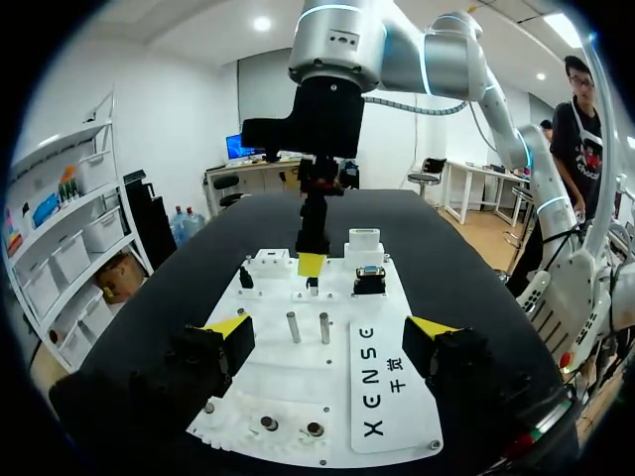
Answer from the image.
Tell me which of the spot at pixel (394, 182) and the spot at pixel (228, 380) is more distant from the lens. spot at pixel (394, 182)
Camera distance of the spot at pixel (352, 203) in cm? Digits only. 63.7
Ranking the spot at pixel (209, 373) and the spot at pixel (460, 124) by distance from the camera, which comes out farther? spot at pixel (460, 124)
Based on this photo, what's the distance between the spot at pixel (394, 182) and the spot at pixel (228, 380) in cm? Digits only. 324.9
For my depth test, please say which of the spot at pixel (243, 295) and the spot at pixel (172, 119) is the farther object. spot at pixel (172, 119)
